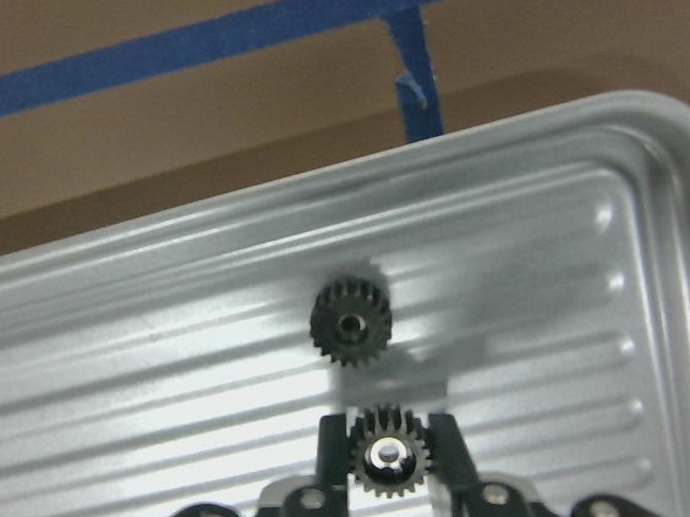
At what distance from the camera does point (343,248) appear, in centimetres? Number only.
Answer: 15.2
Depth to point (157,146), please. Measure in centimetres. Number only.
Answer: 14.8
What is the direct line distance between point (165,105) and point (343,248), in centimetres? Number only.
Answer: 5.9
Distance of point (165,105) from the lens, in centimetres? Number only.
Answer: 14.5
